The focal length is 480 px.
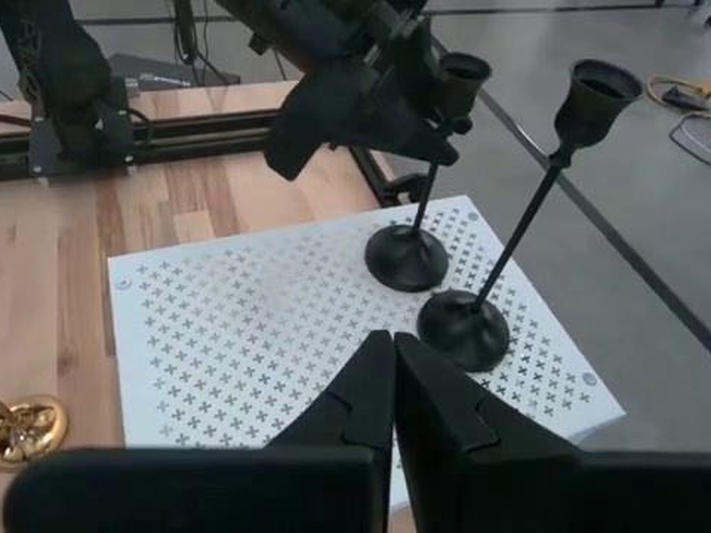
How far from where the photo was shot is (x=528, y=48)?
304.2cm

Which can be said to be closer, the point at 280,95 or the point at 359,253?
the point at 359,253

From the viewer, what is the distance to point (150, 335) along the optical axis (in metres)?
0.33

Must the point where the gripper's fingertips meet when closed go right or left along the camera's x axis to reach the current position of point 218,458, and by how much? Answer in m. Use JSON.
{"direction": "left", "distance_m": 0.019}

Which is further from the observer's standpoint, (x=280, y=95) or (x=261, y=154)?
(x=280, y=95)

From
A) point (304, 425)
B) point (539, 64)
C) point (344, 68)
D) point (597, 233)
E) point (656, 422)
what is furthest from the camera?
point (539, 64)

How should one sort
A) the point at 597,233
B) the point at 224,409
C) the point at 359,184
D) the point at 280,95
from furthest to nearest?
the point at 597,233, the point at 280,95, the point at 359,184, the point at 224,409

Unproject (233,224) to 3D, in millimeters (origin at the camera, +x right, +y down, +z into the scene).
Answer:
(-155, -53, 610)

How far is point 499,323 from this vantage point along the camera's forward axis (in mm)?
357

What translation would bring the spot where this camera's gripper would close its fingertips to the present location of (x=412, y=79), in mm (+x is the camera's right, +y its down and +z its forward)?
(23, -125, 165)

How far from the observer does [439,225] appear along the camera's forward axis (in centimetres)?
43.5

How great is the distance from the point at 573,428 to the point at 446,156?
200mm

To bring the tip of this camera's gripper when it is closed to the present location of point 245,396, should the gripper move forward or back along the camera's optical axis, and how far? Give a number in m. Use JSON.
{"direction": "forward", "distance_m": 0.199}

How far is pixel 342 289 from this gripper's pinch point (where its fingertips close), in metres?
0.27

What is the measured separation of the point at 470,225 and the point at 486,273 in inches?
2.17

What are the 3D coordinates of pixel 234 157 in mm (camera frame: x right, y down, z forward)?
(-173, -156, 691)

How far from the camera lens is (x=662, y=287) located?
1.84m

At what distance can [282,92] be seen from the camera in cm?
80.7

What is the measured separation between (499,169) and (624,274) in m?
0.69

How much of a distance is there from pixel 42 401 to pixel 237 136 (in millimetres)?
428

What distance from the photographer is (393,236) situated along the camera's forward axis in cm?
39.7

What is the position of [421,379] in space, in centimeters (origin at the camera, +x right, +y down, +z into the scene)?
(1.1, 1.9, 8.0)

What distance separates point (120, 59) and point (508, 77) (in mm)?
2031

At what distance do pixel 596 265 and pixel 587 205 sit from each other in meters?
0.36

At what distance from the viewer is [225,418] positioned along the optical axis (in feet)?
0.97

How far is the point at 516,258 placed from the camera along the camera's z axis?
184.3 centimetres
